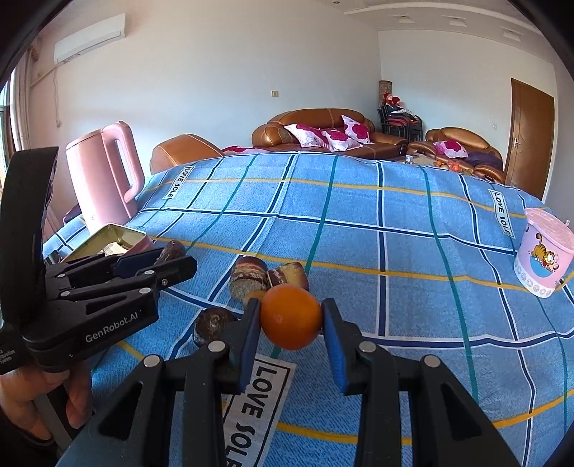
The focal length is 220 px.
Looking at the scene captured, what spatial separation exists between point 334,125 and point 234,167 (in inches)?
107.81

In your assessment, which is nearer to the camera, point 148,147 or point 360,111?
point 148,147

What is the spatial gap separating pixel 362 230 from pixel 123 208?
455mm

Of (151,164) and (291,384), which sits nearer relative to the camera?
(291,384)

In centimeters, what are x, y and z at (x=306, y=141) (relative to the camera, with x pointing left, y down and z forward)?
(-17.8, -108.5, 207.3)

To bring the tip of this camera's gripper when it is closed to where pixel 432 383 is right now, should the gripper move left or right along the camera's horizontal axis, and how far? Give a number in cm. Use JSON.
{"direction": "right", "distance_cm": 4.5}

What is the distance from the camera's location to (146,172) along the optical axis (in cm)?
183.9

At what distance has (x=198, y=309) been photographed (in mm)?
188

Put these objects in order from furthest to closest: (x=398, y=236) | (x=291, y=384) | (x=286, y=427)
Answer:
(x=398, y=236)
(x=291, y=384)
(x=286, y=427)

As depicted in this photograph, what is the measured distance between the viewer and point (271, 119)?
2.422 meters

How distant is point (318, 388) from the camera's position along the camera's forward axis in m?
0.125

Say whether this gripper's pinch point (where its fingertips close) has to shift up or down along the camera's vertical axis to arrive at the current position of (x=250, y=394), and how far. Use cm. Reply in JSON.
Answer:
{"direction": "down", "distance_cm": 6.3}

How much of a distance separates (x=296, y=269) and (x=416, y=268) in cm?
13.2

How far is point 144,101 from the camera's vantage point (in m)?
1.461

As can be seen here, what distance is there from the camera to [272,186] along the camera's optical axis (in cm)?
34.8

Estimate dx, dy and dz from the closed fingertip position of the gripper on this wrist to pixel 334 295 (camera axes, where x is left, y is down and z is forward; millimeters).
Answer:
(-40, 7, 63)

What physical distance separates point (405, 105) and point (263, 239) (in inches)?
174.52

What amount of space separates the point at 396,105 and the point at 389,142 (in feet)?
3.349

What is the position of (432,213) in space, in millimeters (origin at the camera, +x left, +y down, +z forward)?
(-208, -48, 269)

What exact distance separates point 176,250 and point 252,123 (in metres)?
2.634

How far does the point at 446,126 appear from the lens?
2.643 meters

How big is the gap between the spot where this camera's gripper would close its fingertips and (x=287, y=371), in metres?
0.053

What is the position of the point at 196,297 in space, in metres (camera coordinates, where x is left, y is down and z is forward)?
(0.093, 0.049, 0.201)

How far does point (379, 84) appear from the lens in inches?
125.98

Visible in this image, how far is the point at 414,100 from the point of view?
2.878 metres

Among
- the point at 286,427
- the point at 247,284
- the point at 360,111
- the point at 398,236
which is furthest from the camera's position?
the point at 360,111

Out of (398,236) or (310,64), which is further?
(310,64)
